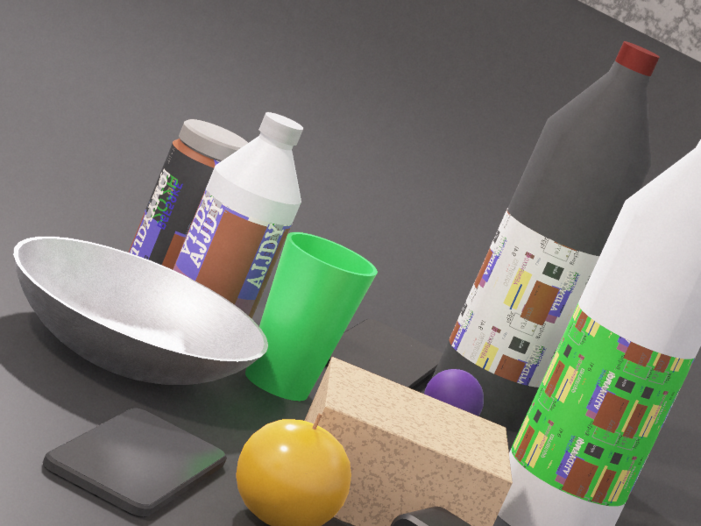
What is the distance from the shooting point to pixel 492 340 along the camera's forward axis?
1.691m

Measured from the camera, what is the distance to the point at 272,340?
155.3 cm

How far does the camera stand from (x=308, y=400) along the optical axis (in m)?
1.582

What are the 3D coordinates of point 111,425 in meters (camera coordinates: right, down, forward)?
(-0.148, 0.101, 1.351)

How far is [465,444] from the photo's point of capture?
1.402m

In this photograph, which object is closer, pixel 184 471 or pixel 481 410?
pixel 184 471

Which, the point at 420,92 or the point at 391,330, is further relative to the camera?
the point at 420,92

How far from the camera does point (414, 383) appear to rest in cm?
170.2

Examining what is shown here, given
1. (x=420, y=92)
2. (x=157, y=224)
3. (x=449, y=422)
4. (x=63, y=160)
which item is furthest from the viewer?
(x=420, y=92)

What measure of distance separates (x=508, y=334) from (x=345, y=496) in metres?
0.397

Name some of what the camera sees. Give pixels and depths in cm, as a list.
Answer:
- box [410, 450]: 136.7 cm
- cup [308, 313]: 153.9 cm

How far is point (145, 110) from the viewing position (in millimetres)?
2253

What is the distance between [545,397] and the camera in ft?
4.913

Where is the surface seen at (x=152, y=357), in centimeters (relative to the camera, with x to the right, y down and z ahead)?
(-12.9, 6.1, 141.9)

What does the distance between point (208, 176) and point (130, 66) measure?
0.787m

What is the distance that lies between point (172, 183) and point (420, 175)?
0.861 meters

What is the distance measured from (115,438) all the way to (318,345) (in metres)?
0.254

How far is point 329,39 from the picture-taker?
3.185 metres
